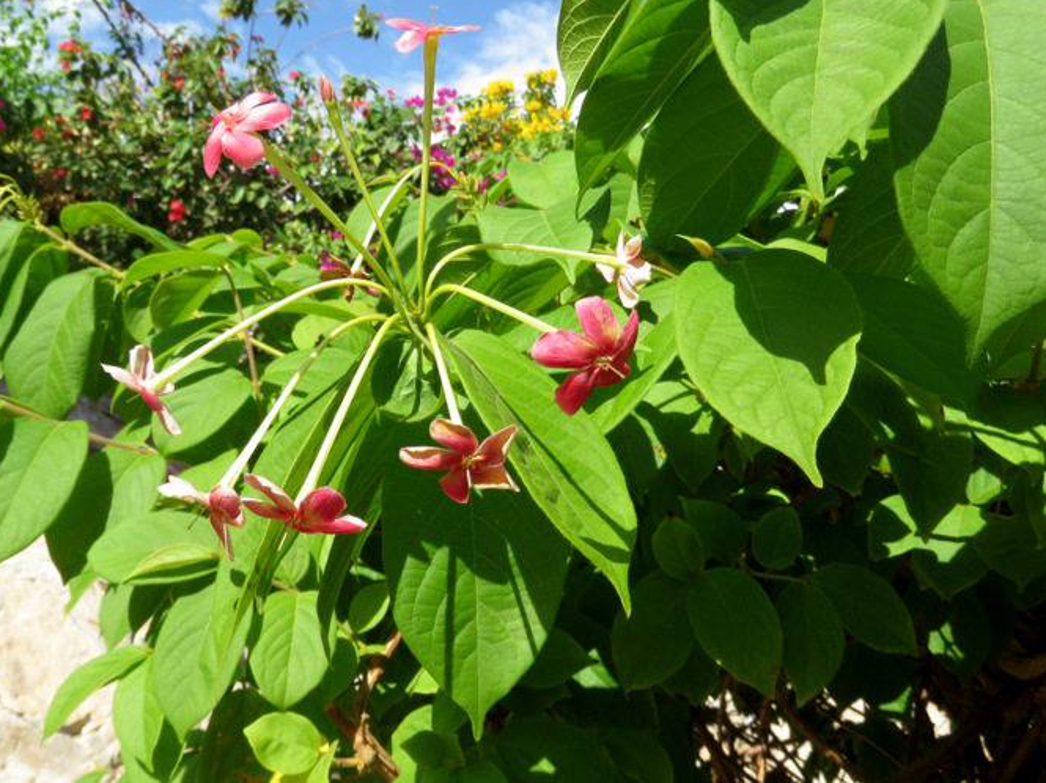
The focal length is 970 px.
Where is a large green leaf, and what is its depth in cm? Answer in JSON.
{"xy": [471, 582], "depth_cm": 25.5}
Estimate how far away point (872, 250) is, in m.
0.250
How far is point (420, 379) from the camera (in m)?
0.269
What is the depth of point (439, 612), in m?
0.254
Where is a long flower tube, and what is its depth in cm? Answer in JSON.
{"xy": [247, 324], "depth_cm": 27.2}
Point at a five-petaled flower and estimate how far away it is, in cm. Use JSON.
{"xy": [307, 511], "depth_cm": 23.8}
